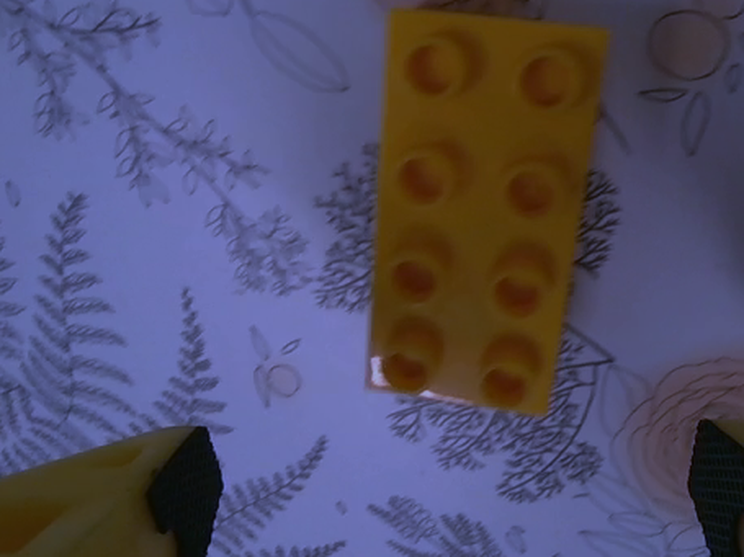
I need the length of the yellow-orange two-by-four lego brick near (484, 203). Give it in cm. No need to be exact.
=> I'd say 6 centimetres.
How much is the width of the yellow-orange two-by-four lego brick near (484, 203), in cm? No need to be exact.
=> Something like 3 centimetres.
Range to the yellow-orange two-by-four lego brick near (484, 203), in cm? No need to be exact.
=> The yellow-orange two-by-four lego brick near (484, 203) sits about 10 centimetres away.
